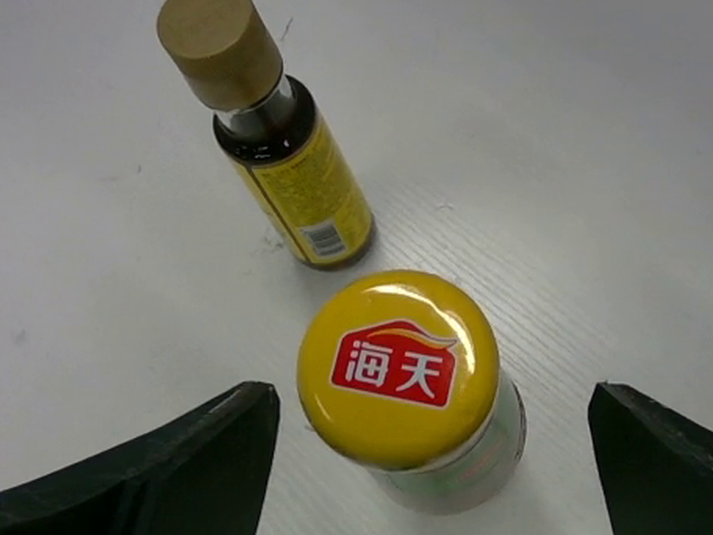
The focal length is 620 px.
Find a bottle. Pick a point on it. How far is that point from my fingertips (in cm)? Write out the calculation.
Where the fingertips would meet: at (431, 396), depth ≈ 14.9 cm
Bottle: at (271, 132), depth ≈ 20.4 cm
Ahead = object depth − fingertip depth = 20.4 − 14.9 = 5.5 cm
Right of the fingertips ≈ -5.3 cm
Down from the fingertips ≈ -8.0 cm
Distance = √(ahead² + right² + down²) = √(5.5² + (-5.3)² + (-8.0)²) = 11.1 cm
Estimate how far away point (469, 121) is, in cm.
32.4
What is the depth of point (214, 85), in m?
0.176
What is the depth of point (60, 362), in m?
0.305
